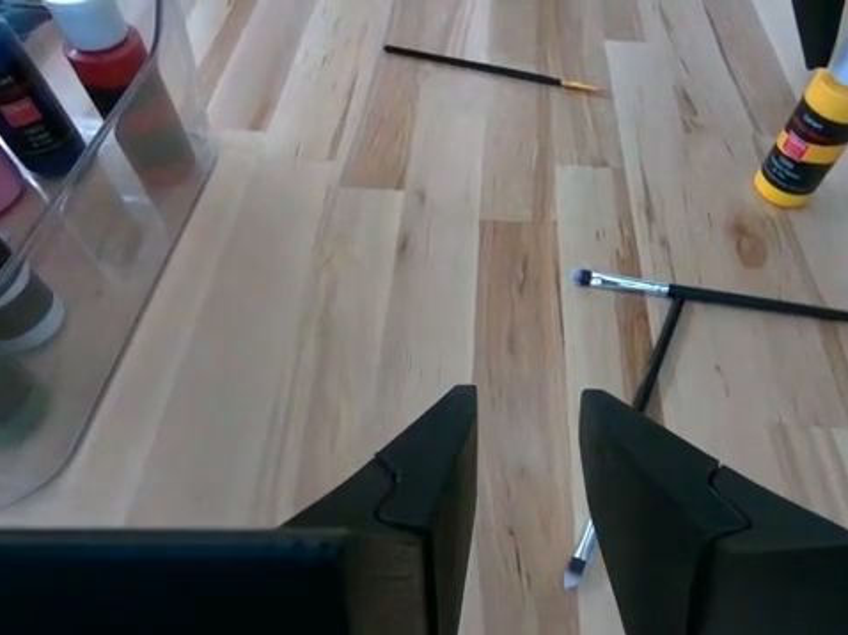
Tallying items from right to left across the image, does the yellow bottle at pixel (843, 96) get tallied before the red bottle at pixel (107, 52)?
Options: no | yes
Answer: yes
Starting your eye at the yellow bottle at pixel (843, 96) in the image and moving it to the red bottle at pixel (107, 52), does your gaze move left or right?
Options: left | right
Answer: left
